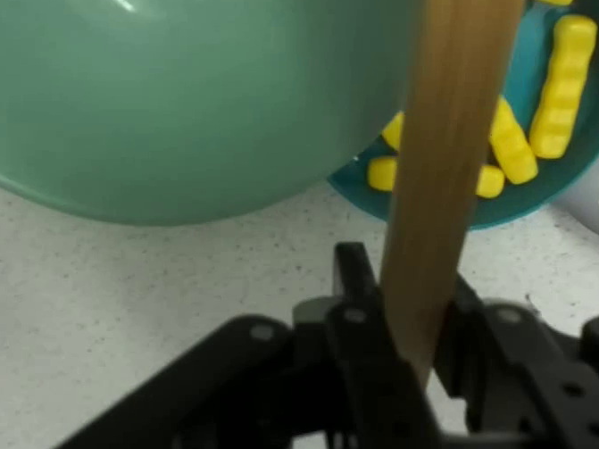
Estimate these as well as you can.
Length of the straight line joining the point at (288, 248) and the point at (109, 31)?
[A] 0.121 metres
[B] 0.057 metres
A
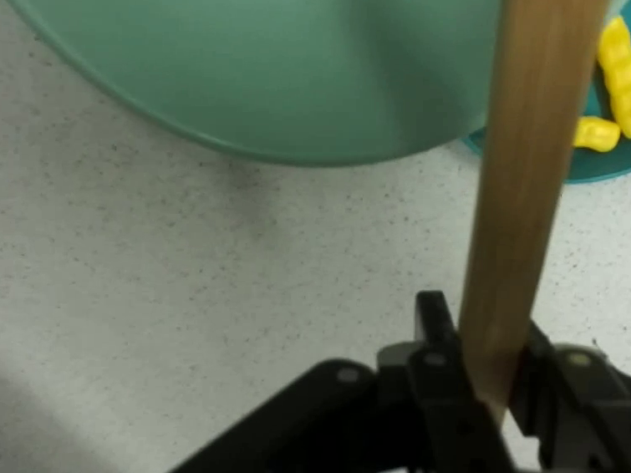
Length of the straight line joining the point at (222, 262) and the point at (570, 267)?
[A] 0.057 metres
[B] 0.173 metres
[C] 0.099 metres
B
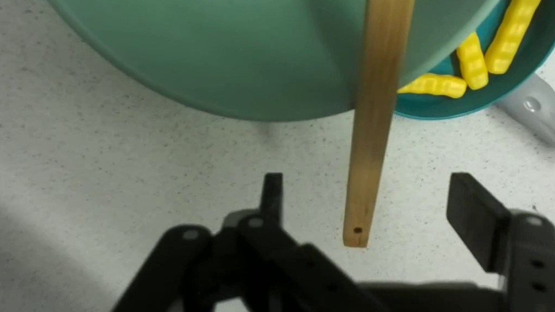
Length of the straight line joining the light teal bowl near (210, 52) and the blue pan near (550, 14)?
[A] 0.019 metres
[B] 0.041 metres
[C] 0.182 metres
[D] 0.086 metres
C
